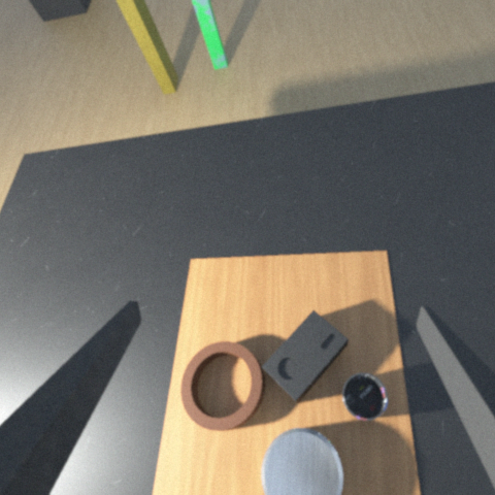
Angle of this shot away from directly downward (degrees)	31°
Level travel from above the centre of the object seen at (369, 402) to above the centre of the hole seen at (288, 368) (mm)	90 mm
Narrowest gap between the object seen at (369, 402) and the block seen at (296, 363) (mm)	28 mm
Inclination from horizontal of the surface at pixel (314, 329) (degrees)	0°
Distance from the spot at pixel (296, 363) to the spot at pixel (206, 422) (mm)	124 mm
